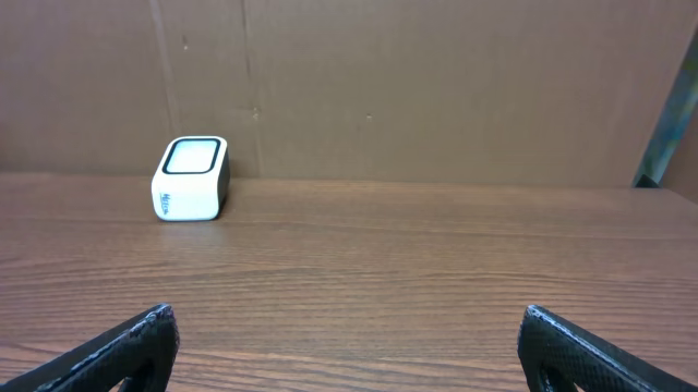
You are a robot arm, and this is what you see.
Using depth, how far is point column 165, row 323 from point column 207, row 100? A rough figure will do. About 572 mm
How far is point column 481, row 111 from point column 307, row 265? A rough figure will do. About 388 mm
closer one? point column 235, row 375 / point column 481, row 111 Point column 235, row 375
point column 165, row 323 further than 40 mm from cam Yes
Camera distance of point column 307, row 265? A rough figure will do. About 415 mm
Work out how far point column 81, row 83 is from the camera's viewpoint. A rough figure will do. About 592 mm
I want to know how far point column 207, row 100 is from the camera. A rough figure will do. About 596 mm
